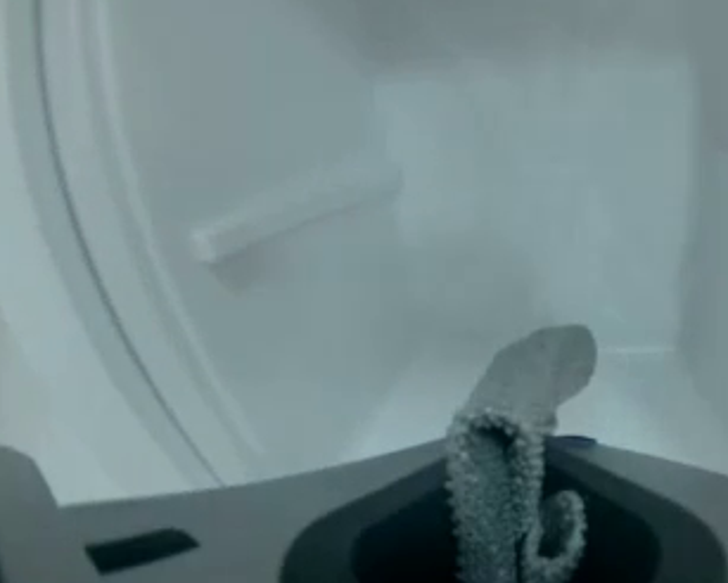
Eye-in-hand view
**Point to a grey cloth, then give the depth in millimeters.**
(494,569), 82 mm

